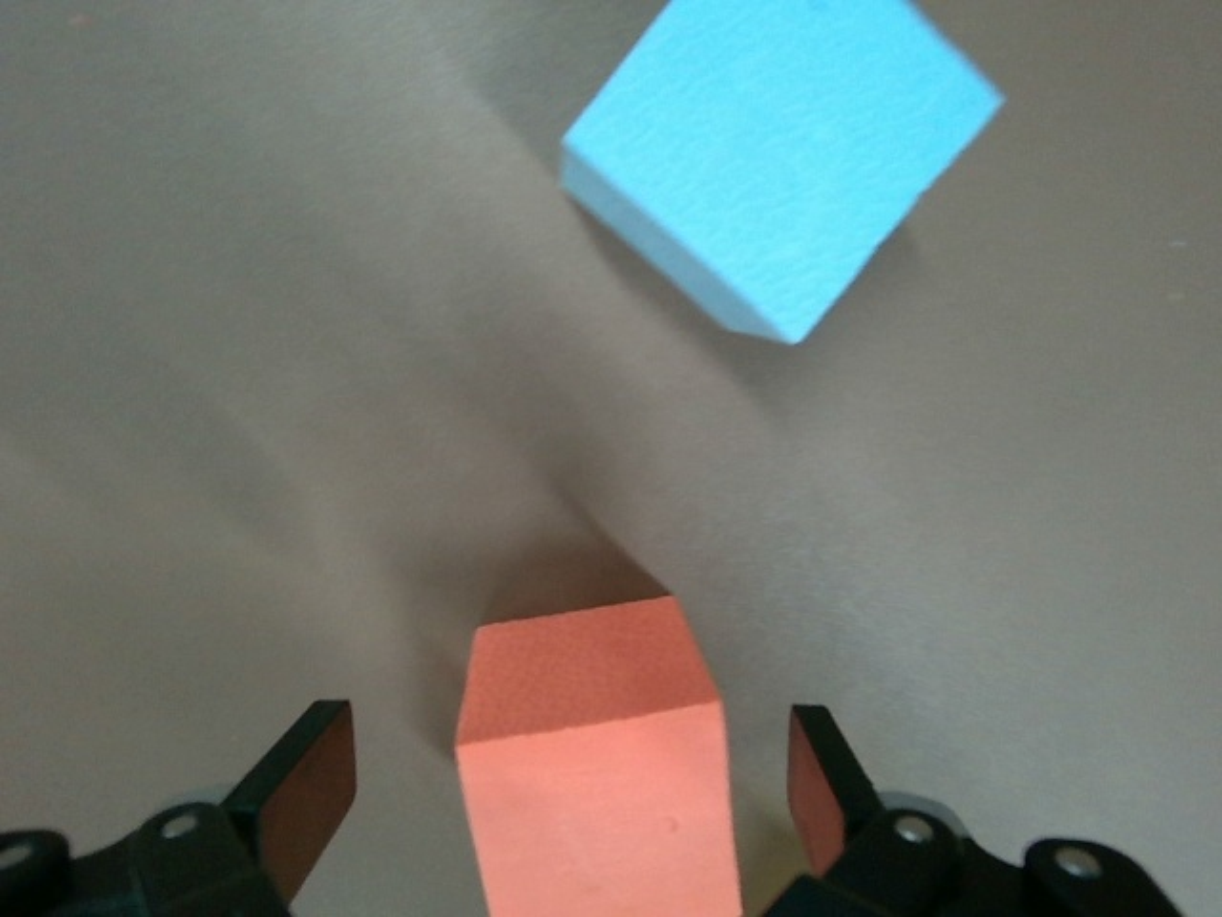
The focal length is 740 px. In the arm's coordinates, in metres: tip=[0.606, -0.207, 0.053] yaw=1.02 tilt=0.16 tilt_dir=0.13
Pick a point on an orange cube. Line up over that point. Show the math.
Orange cube: at (594, 765)
Spot straight below the gripper: (569, 740)
Gap right in the picture ≈ 0.005 m
Gap up in the picture ≈ -0.006 m
Picture right, in the arm's axes = (cos(yaw), sin(yaw)) = (cos(1.02), sin(1.02)) = (0.523, 0.852)
Picture up, in the arm's axes = (-sin(yaw), cos(yaw)) = (-0.852, 0.523)
Move = gap right × picture right + gap up × picture up = 0.005 × (0.523, 0.852) + (-0.006) × (-0.852, 0.523) = (0.008, 0.001) m
New position = tip + move = (0.606, -0.207) + (0.008, 0.001) = (0.614, -0.206) m
Length of the move = √(0.008² + 0.001²) = 0.008 m
Lined up before moving (within 0.02 m)? 0.008 < 0.02, so yes
